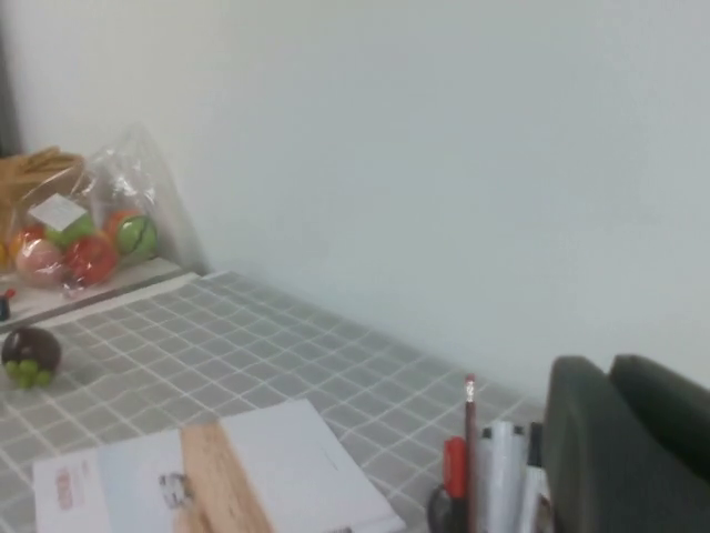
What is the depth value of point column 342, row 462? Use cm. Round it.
65 cm

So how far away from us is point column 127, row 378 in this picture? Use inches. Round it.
32 in

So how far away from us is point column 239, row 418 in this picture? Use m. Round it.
0.72 m

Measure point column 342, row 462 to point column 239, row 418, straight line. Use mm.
137 mm

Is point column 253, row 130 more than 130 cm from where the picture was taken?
No

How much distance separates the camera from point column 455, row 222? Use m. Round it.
0.75 m

